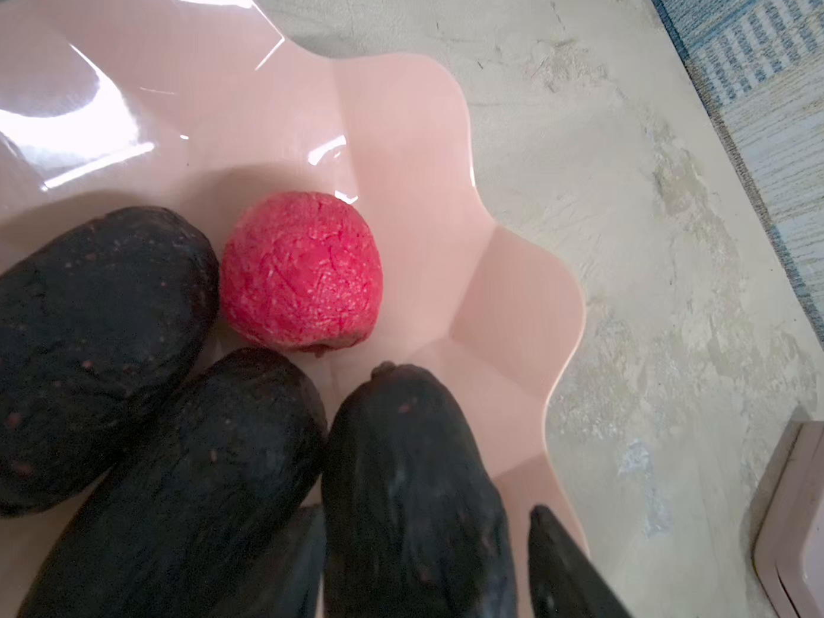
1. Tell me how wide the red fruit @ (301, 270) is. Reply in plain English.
The span of the red fruit @ (301, 270) from edge to edge is 5.0 cm.
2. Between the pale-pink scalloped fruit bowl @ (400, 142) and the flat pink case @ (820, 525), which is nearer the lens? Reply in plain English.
Of the pale-pink scalloped fruit bowl @ (400, 142) and the flat pink case @ (820, 525), the one nearer the lens is the pale-pink scalloped fruit bowl.
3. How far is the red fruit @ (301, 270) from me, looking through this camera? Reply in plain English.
From the lens, the red fruit @ (301, 270) is about 11.8 cm away.
